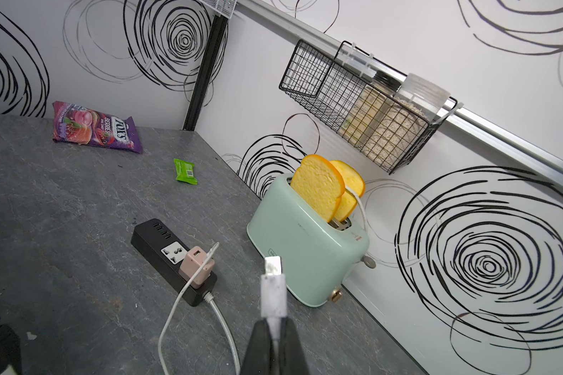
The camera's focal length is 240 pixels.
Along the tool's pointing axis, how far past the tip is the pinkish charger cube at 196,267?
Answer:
8.0 inches
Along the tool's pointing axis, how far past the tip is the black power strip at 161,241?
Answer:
10.3 inches
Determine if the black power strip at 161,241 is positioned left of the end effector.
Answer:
Yes
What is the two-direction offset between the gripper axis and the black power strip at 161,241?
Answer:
Left: 7.6 inches, down: 6.2 inches
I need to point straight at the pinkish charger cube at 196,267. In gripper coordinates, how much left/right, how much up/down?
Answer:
Left: 4.5 inches, down: 6.1 inches
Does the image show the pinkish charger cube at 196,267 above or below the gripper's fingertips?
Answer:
Above
